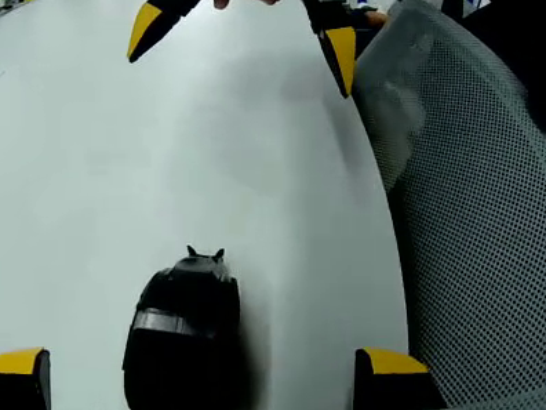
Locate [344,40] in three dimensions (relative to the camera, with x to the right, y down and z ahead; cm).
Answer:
(5.3, -11.0, 17.3)

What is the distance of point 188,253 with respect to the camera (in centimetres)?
20.6

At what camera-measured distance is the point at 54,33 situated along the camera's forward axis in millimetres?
411

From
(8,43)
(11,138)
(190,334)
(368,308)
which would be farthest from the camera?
(8,43)

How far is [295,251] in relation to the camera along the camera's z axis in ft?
0.731

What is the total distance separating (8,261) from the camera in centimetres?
16.7

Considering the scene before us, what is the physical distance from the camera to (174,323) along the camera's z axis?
0.093m

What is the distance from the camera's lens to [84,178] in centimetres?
22.5

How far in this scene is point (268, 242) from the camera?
0.731 ft

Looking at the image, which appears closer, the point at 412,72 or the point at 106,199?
the point at 106,199

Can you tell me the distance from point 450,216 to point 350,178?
103 mm

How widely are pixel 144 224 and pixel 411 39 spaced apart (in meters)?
0.356

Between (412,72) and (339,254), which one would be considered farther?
(412,72)

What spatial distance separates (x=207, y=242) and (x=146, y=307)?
0.119 meters

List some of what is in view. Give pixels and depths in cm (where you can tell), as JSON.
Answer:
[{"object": "mesh chair", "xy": [494, 243]}, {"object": "tape measure", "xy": [182, 345], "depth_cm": 9.0}]

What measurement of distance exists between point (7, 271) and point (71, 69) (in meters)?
0.323

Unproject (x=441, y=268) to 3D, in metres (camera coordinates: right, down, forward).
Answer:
(0.151, 0.052, 0.221)

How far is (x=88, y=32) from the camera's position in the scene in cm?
40.8
